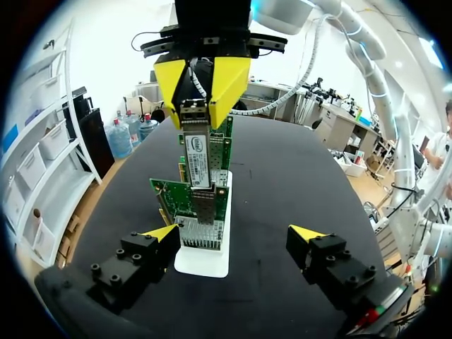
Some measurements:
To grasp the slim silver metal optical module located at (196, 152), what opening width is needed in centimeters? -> 1.5 cm
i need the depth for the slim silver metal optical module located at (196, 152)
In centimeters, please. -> 8.6 cm
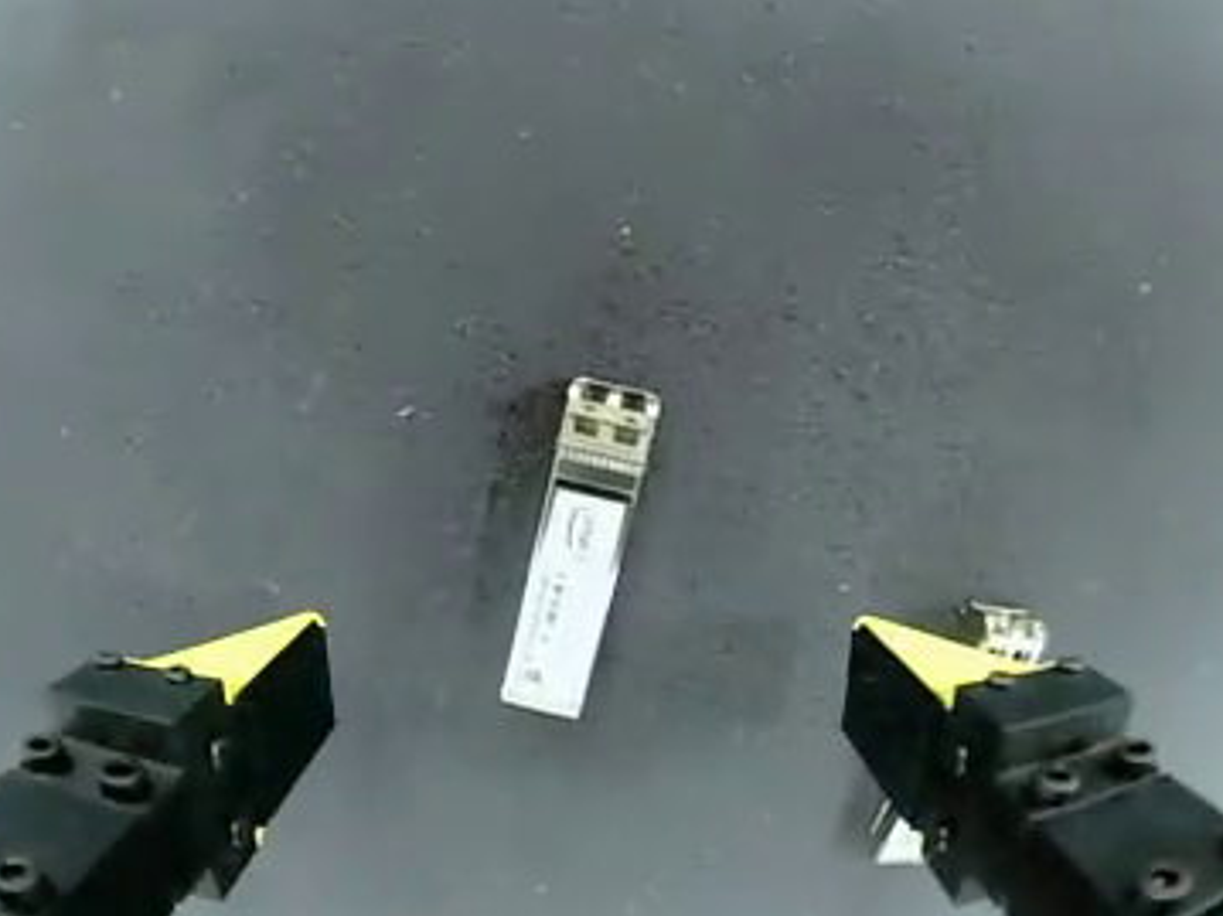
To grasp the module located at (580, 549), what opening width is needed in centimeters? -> 1.4 cm
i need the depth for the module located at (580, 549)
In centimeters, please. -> 11.3 cm
